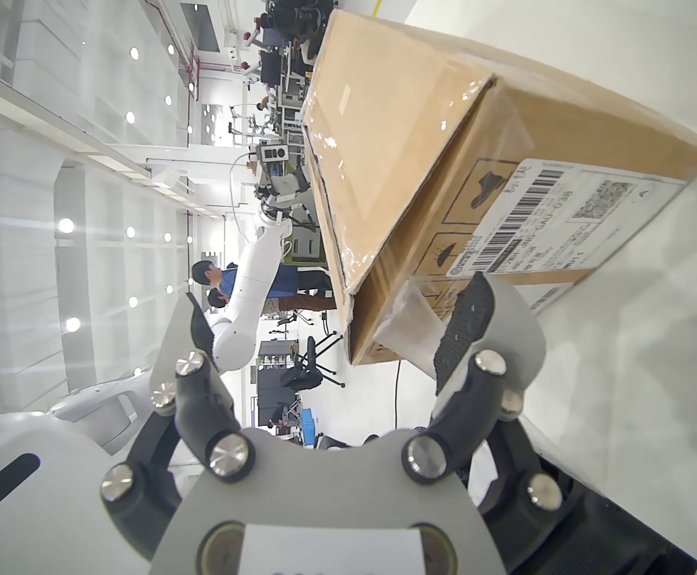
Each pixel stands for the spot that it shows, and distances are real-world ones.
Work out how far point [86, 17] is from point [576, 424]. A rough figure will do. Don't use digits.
Five hundred eighty-two centimetres
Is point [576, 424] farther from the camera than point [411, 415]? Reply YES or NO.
NO
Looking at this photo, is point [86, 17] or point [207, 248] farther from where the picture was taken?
Point [207, 248]
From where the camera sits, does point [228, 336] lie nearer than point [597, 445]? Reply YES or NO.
NO
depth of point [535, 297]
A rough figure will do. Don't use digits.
Nineteen centimetres
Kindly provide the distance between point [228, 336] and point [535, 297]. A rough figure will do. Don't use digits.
Fifty-seven centimetres
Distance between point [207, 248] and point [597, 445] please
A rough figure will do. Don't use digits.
Seven hundred nine centimetres
